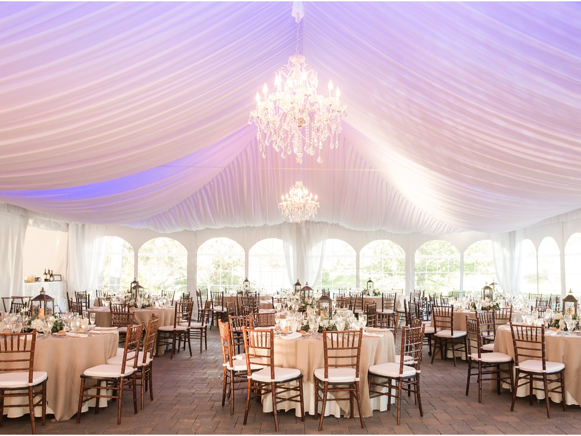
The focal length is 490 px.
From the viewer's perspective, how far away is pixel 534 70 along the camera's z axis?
12.2 feet

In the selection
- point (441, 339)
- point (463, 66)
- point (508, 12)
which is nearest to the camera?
point (508, 12)

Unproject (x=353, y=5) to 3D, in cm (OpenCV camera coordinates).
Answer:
(54, -182, 415)

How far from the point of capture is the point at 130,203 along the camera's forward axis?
1081 centimetres

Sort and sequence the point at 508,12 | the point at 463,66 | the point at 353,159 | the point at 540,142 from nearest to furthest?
the point at 508,12, the point at 463,66, the point at 540,142, the point at 353,159

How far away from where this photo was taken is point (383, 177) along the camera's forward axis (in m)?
12.2

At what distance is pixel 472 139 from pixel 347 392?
10.6 feet

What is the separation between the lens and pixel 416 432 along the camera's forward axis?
484 cm

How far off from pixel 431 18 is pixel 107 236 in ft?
48.3

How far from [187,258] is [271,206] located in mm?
4152

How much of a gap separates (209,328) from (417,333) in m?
8.38

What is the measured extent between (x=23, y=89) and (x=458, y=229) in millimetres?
13845

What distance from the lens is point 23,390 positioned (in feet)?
17.2

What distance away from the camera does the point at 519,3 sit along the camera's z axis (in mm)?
3155

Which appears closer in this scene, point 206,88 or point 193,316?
point 206,88

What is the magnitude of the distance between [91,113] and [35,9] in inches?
62.0

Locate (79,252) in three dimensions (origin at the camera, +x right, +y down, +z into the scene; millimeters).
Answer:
(-6450, 1072, 14940)

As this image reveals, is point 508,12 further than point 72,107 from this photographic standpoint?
No

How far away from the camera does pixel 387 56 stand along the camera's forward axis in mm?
4502

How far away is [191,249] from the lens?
1638 cm

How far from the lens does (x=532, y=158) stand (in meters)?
5.80

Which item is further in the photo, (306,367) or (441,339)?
(441,339)

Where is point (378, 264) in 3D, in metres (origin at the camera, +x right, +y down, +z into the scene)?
(3.07, 1.62, 16.84)
